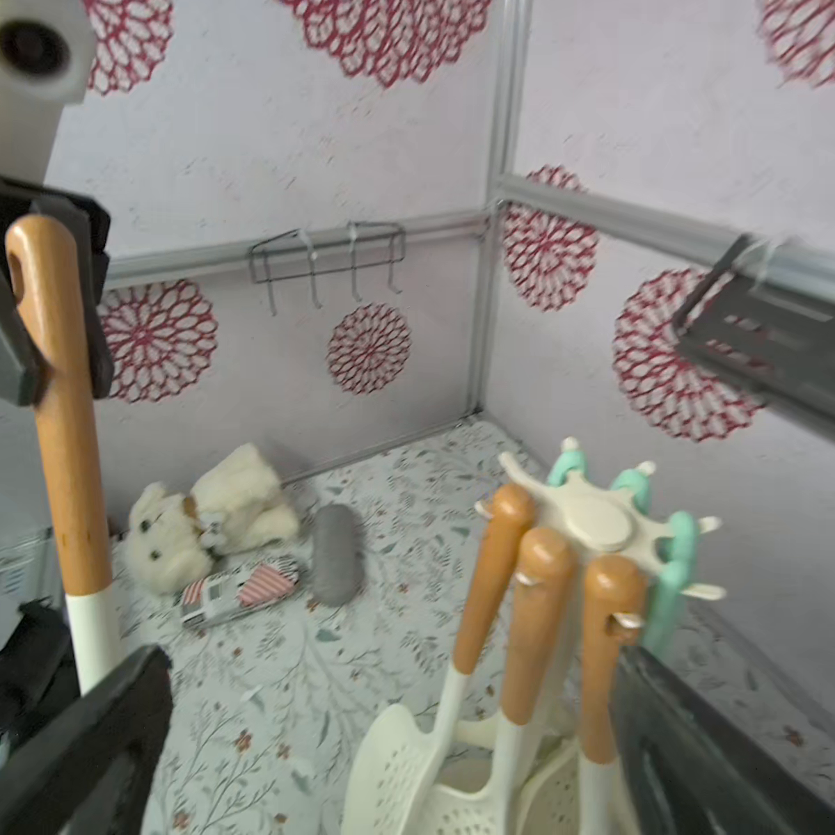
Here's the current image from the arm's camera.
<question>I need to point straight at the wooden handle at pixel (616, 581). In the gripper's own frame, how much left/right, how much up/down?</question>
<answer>Right: 8.2 centimeters / down: 4.2 centimeters.</answer>
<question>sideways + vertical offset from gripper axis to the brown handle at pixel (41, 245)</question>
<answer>Left: 11.1 centimeters / up: 6.5 centimeters.</answer>
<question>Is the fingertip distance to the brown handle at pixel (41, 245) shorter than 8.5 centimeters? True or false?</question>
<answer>False.</answer>
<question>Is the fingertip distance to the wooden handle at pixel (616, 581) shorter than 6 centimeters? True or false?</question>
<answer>False.</answer>
